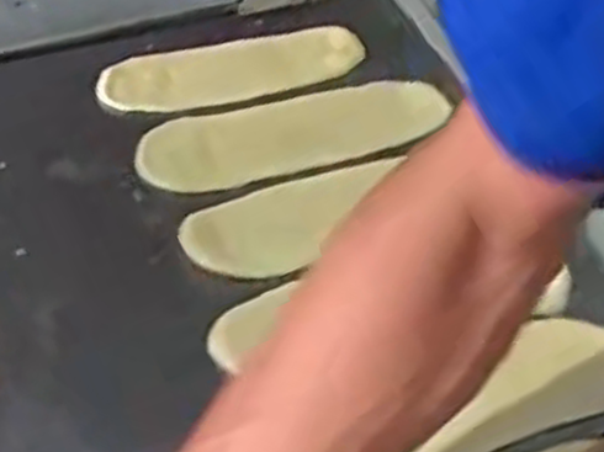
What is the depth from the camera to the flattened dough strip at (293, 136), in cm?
65.3
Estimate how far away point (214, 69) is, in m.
0.688
